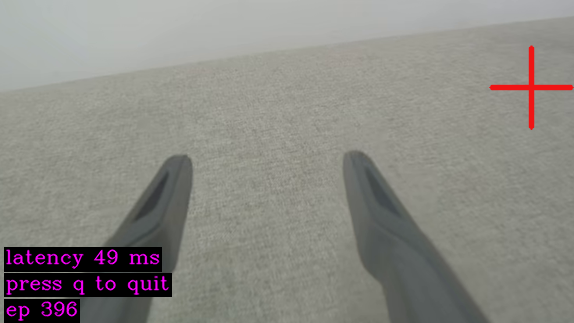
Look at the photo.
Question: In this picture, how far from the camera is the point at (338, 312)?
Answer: 125 mm

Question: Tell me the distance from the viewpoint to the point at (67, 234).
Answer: 154 mm

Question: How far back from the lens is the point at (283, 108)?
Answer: 228 mm

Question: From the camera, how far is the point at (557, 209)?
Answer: 154 mm

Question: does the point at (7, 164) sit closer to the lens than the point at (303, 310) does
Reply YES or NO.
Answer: NO

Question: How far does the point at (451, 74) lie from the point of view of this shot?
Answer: 258 mm

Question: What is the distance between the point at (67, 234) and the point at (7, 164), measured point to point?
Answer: 76 mm

